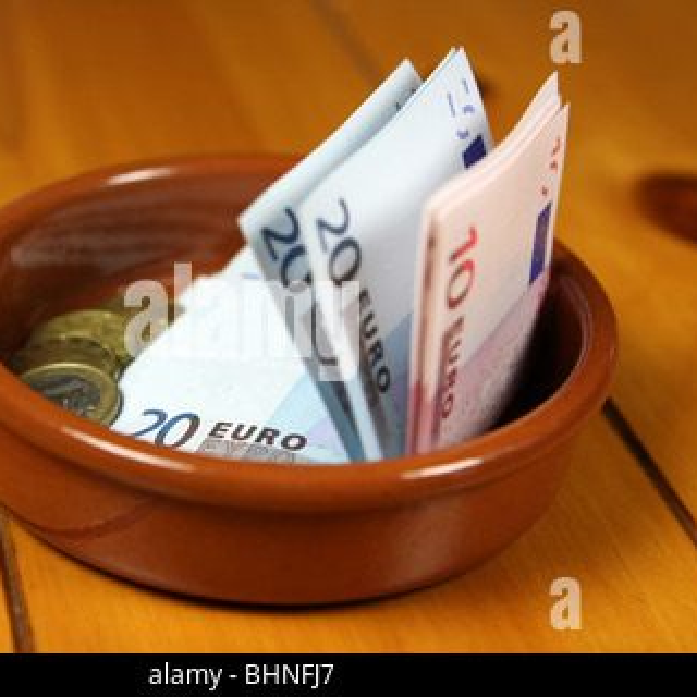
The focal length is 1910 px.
Q1. Estimate depth: the folded banknote at (484, 279).
A1. Somewhere near 0.362 m.

Q2. What is the direct line distance between the terracotta bowl at (203, 491) and the folded banknote at (484, 279)?
A2. Estimated: 0.068 m.

Q3. Depth of the 20 euro note at (388, 242) from the viewer?
A3. That's 0.368 m.

